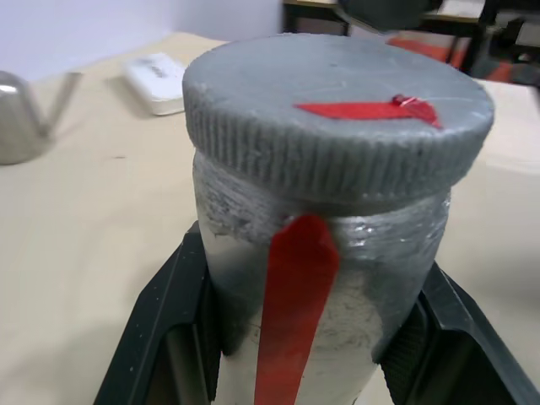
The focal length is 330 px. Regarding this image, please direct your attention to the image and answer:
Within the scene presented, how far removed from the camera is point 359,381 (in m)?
0.072

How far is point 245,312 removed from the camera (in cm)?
6.1

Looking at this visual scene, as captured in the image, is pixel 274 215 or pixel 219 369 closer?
pixel 274 215

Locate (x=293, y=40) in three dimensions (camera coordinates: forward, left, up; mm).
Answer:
(70, -5, 35)

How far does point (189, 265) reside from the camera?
0.067 meters

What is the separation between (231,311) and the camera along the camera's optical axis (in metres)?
0.063

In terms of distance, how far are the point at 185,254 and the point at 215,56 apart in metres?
0.040

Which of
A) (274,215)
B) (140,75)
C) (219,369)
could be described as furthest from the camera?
(140,75)

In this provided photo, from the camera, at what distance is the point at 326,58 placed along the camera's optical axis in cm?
6.4

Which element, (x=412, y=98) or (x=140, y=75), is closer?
(x=412, y=98)

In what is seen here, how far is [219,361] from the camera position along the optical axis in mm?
73

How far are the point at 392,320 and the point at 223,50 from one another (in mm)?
61

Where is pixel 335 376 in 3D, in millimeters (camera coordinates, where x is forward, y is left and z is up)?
(66, -13, -35)

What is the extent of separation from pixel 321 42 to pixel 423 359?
6.7 centimetres

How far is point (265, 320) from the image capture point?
60 millimetres

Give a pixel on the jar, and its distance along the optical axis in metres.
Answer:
(338, 279), 0.054 metres

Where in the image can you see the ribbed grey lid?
(338, 126)

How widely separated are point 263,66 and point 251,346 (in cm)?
5.2

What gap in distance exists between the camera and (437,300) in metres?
0.061
